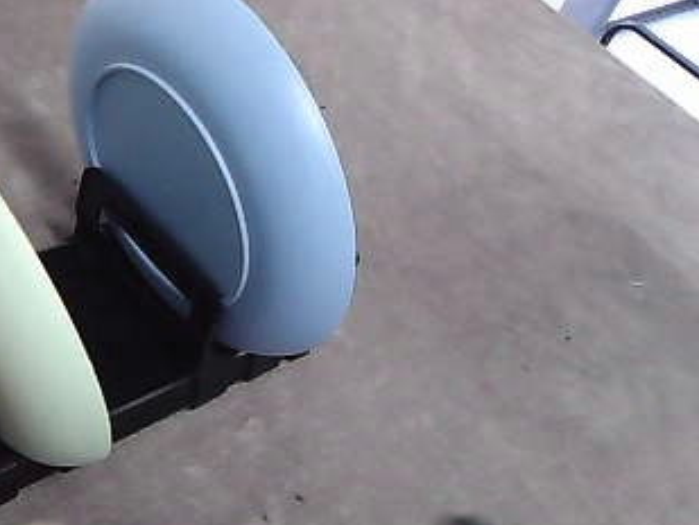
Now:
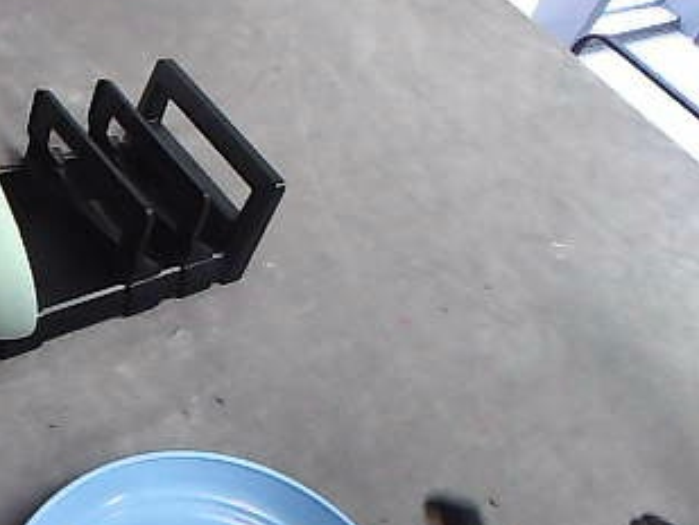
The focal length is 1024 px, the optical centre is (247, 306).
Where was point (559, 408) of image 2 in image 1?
[659, 473]
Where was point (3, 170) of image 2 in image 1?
[49, 250]
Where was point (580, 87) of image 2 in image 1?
[637, 101]
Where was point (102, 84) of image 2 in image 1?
hidden
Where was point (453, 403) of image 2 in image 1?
[547, 479]
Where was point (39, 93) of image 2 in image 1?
[87, 171]
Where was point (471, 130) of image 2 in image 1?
[531, 159]
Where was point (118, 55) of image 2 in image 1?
hidden
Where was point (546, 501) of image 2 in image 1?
out of view
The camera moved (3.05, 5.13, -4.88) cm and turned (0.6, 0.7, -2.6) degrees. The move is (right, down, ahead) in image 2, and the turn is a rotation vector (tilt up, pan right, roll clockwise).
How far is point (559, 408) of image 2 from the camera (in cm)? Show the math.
Match in image 1: (659, 473)
Lens distortion: small
With the camera's turn undone = (659, 473) rotated by (-0.6, -0.7, 2.6) degrees = (637, 501)
Shift in y = 501 - 408 = 93 px
Pixels from centre = 501 - 306 = 195 px
Depth = (focal length * move down - pixels from centre * move ahead) / shift = (1024 * 5.13 - 195 * (-4.88)) / 93 = (5253.12 - (-951.6)) / 93 = 6204.72 / 93 = 66.7 cm
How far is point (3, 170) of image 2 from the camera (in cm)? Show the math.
Match in image 1: (49, 250)
Lens distortion: small
With the camera's turn undone = (49, 250) rotated by (-0.6, -0.7, 2.6) degrees = (39, 251)
Shift in y = 251 - 170 = 81 px
Pixels from centre = 251 - 306 = -55 px
Depth = (focal length * move down - pixels from centre * move ahead) / shift = (1024 * 5.13 - (-55) * (-4.88)) / 81 = (5253.12 - 268.4) / 81 = 4984.72 / 81 = 61.5 cm
